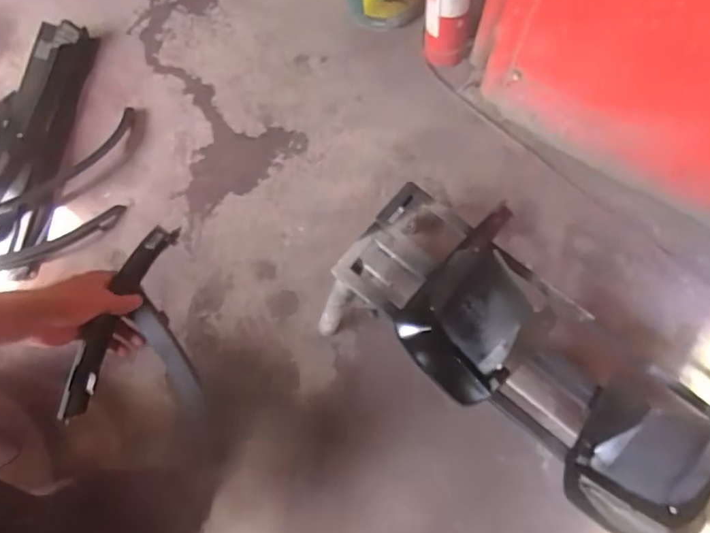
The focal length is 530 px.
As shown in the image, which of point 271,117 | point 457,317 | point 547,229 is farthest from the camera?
point 271,117

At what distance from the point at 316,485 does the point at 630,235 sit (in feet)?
3.34

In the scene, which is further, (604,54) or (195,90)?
(195,90)

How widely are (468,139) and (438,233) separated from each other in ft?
1.04

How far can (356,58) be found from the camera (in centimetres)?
157.9

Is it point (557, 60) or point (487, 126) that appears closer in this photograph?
point (557, 60)

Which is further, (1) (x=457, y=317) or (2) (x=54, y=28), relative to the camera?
(2) (x=54, y=28)

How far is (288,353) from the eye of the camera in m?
1.38

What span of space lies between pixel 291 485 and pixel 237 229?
2.166 feet

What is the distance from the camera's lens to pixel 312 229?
148.1cm

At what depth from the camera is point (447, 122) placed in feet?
5.05

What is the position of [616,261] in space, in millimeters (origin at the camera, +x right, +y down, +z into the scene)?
(698, -18, 1397)

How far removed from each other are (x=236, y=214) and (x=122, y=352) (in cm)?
86.7

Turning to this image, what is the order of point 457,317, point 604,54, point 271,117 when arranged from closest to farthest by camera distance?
point 457,317, point 604,54, point 271,117

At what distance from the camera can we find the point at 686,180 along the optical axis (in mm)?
1400

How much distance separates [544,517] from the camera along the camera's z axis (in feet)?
4.05

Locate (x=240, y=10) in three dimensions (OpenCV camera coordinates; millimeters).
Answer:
(-379, -853, 1679)

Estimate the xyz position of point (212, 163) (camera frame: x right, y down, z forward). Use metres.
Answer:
(-0.424, -0.313, 1.567)

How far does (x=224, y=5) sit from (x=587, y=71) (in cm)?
115.4

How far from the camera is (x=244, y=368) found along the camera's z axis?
1.36 metres

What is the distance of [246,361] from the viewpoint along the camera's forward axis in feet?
4.48

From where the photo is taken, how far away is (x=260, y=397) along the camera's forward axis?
1352 mm

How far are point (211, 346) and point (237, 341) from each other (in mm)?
63
